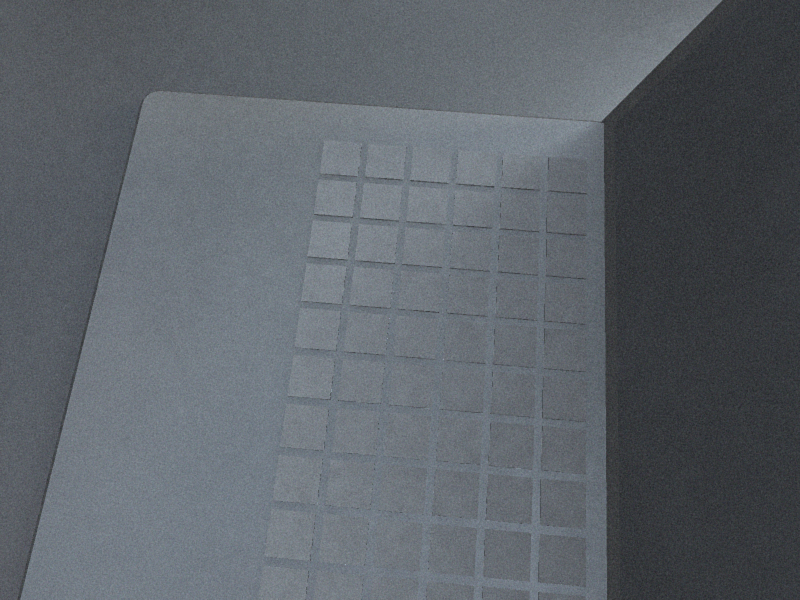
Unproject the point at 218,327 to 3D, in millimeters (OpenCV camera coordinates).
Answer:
(-70, 11, 288)

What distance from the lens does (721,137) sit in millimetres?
237

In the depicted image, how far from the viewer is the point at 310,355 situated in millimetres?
284

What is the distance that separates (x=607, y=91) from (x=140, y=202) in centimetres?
21.2

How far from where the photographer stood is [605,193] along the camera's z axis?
30.6cm

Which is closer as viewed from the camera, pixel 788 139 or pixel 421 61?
pixel 788 139

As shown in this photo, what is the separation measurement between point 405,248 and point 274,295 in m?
0.055

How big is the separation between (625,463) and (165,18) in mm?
287

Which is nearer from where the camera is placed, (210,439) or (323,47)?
(210,439)

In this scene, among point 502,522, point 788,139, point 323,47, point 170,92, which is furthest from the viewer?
point 323,47

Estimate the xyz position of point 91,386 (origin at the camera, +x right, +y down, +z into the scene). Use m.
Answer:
(-0.116, 0.033, 0.280)

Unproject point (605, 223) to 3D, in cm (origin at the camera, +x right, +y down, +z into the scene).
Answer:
(8.3, -3.1, 30.2)

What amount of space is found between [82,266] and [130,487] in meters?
0.099

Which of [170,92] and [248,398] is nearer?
[248,398]

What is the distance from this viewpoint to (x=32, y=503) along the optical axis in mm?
277

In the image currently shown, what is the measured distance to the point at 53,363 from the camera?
0.972ft

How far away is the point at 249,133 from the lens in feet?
1.045

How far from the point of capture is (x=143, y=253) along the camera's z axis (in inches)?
11.79

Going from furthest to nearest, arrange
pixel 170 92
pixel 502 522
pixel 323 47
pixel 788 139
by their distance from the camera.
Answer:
pixel 323 47 > pixel 170 92 > pixel 502 522 > pixel 788 139

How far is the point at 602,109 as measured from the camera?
0.336 metres

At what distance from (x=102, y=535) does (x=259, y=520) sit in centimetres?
5.5

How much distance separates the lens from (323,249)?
0.979 feet

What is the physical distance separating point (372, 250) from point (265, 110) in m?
0.082
